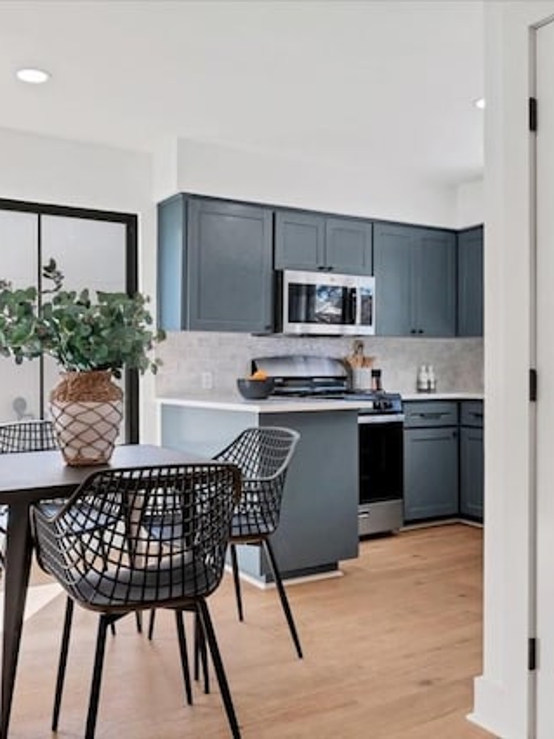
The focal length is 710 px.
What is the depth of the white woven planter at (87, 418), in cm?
247.1
